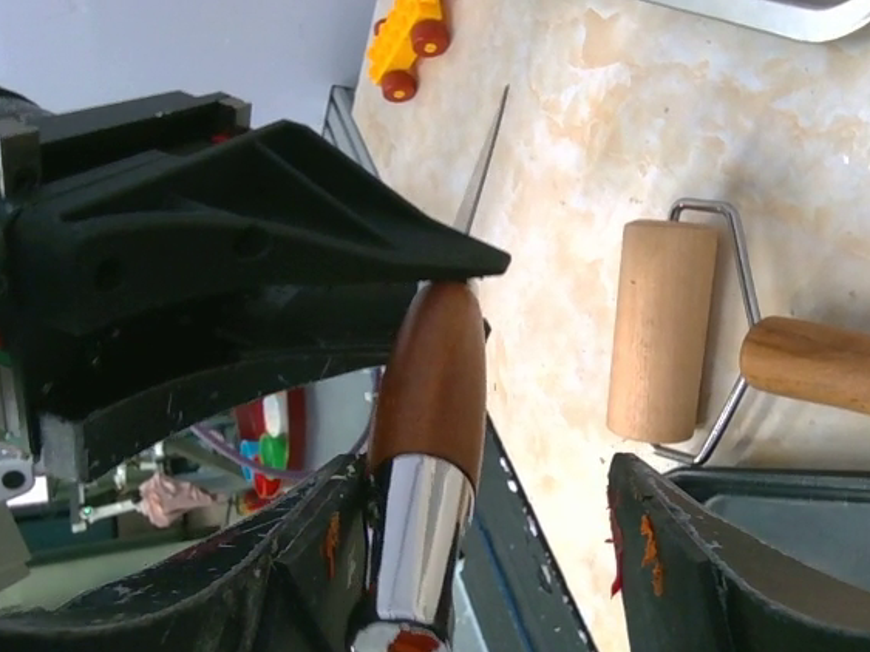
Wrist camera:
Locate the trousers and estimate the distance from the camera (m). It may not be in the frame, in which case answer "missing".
missing

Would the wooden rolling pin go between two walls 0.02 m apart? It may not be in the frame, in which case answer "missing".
No

